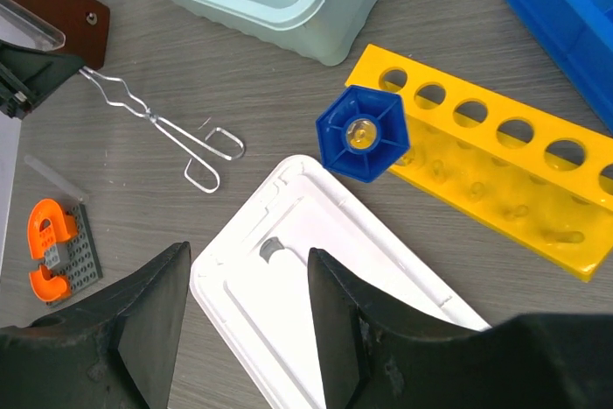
Q1. If a left-to-right scan line sweeps across the photo, does it pass the gripper before or after the white lid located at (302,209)?
A1. Before.

Q2. If the camera turned toward the yellow rack located at (503,179) and badly overshot, from which edge of the view would the yellow rack located at (503,179) leave, right or left?
A2. Left.

Q3. Which side of the yellow rack located at (503,179) would you tap to send it away from the middle of the picture, right or left?
A3. Left.

